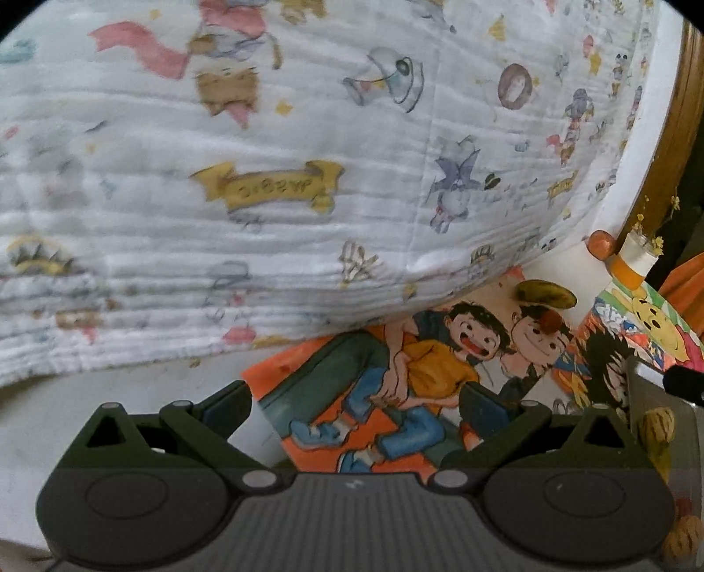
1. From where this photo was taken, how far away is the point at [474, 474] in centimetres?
roughly 6.0 centimetres
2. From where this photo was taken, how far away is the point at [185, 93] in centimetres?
roughly 9.4 centimetres
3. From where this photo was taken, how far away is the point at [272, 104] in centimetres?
roughly 11.5 centimetres
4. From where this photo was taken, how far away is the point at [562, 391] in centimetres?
roughly 27.8 centimetres
